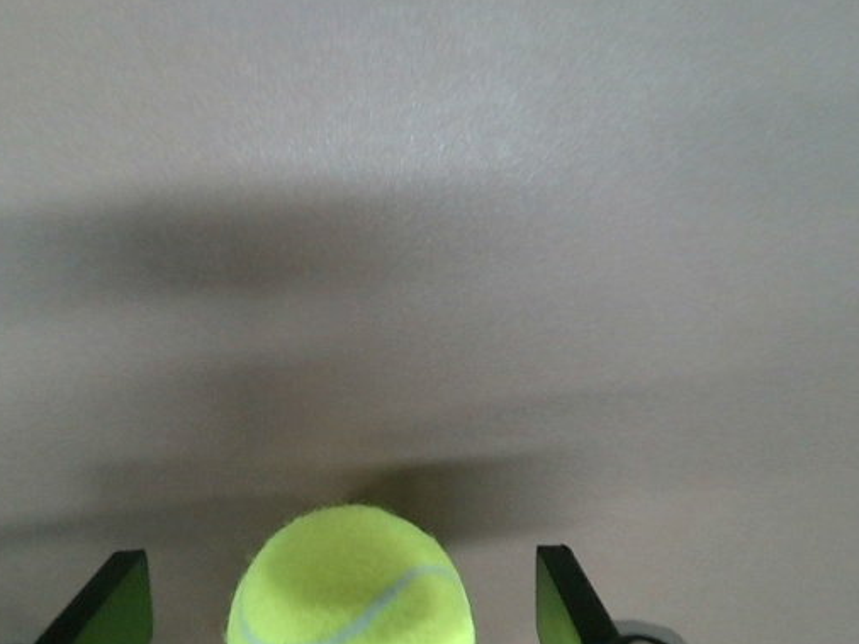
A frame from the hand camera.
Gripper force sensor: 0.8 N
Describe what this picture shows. A tennis ball sits between the two fingers of a gripper, above a plain grey surface with soft shadows on it.
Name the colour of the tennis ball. Bright yellow-green
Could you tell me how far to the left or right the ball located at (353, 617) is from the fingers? 0.1 inches to the right
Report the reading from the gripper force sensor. 0.8 N
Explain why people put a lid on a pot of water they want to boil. A lid traps heat and steam, so the water boils sooner.
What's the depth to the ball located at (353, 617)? 6.2 inches
